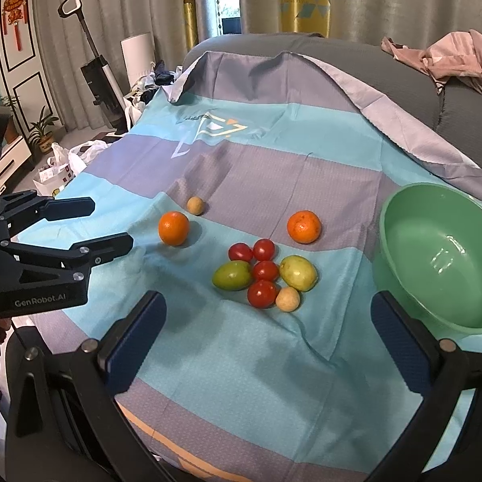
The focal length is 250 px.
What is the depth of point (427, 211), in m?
0.294
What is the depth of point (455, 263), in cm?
27.3
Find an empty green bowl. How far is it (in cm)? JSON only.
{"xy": [446, 254], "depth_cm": 28.3}
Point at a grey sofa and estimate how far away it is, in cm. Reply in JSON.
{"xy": [390, 66], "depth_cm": 46.1}
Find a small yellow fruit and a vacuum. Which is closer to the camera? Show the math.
Small yellow fruit: at (288, 299), depth ≈ 24.3 cm
Vacuum: at (98, 74), depth ≈ 92.0 cm
Comparison: 24.3 < 92.0
Answer: small yellow fruit
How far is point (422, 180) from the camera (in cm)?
39.2
